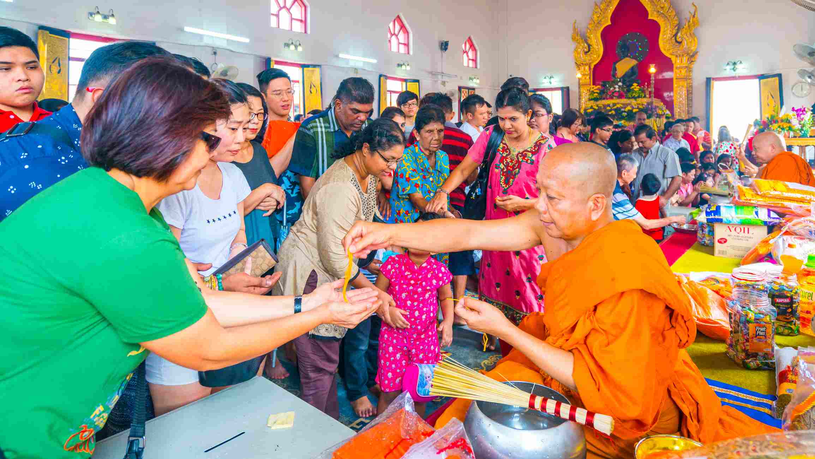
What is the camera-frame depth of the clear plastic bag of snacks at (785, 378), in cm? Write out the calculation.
Opposite edges: (784, 347), (781, 418)
Actual size parallel to the image plane ≈ 24.4 cm
Apparent size = √((784 - 781)² + (418 - 347)²) = 71 px
Focal length ≈ 530 px
Depth = focal length · actual size / apparent size = 530 · 24.4 / 71 = 182.1 cm
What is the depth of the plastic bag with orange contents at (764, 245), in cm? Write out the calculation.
Opposite edges: (741, 265), (781, 231)
Actual size parallel to the image plane ≈ 31.7 cm
Apparent size = √((781 - 741)² + (265 - 231)²) = 52 px
Depth = focal length · actual size / apparent size = 530 · 31.7 / 52 = 323.1 cm
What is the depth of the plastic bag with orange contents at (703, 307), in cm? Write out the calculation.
Opposite edges: (677, 274), (726, 340)
Actual size parallel to the image plane ≈ 38.1 cm
Apparent size = √((726 - 677)² + (340 - 274)²) = 82 px
Depth = focal length · actual size / apparent size = 530 · 38.1 / 82 = 246.3 cm
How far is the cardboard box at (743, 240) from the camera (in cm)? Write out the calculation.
Opposite edges: (713, 231), (767, 234)
Actual size parallel to the image plane ≈ 35.7 cm
Apparent size = √((767 - 713)² + (234 - 231)²) = 54 px
Depth = focal length · actual size / apparent size = 530 · 35.7 / 54 = 350.4 cm
